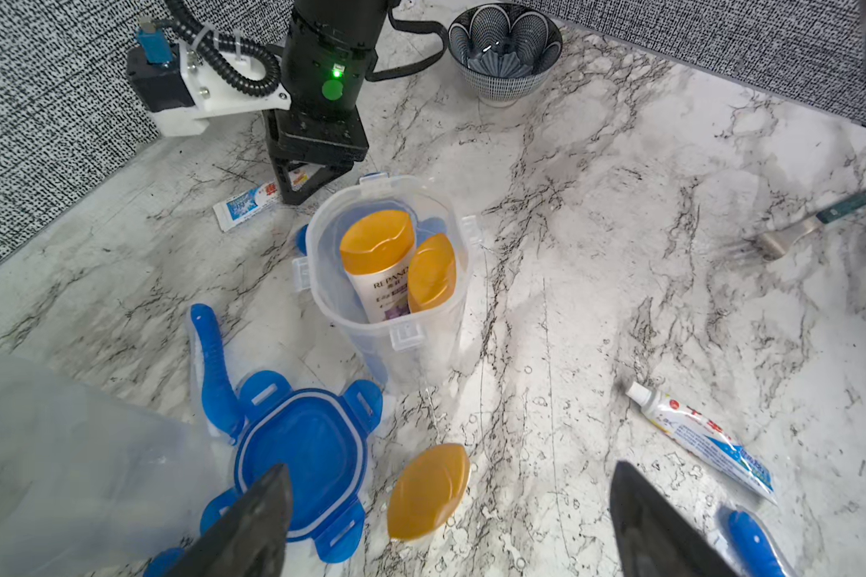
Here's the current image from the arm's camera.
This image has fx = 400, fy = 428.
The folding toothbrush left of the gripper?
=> yes
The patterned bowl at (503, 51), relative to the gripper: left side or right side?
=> right
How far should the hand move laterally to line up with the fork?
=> 0.332 meters to the right
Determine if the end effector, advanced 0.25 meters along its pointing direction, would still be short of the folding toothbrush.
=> no
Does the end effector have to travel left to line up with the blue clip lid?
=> yes
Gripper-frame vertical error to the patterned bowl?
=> 0.081 meters up
